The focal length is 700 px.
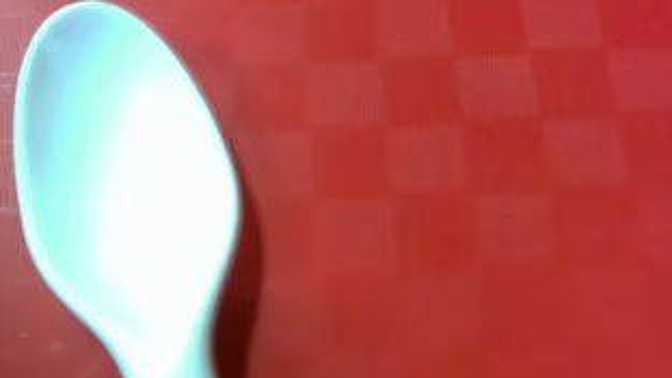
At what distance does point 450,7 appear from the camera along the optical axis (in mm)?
132

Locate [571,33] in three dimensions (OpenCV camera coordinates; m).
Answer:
(0.040, -0.026, 0.132)

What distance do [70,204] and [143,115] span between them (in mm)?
19

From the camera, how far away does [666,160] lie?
125 millimetres

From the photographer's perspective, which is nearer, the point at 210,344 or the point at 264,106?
the point at 210,344

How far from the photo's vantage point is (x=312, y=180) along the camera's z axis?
4.66 inches

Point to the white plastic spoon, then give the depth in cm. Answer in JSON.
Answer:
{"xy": [132, 186], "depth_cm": 10.8}

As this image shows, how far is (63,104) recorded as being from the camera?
0.111 metres

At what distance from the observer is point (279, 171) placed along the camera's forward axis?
0.388ft

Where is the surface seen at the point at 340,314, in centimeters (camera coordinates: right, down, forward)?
(0.0, 2.0, 11.1)

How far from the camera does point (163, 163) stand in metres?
0.110

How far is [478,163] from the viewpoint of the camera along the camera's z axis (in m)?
0.122

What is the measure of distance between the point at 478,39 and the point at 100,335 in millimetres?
82

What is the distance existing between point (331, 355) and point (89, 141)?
0.169 ft

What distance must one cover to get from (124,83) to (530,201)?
0.069 metres

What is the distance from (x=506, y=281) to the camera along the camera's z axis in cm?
11.5

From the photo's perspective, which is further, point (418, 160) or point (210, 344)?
point (418, 160)
